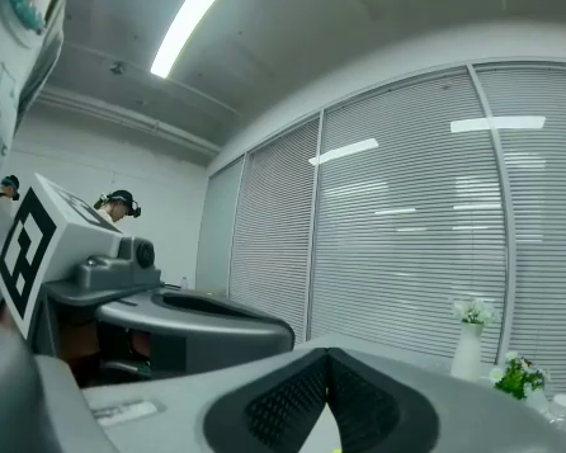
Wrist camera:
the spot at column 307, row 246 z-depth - 131 cm
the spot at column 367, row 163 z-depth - 111 cm
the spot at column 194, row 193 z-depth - 304 cm
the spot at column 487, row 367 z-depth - 36 cm
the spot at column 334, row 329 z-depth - 103 cm
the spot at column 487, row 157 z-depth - 59 cm
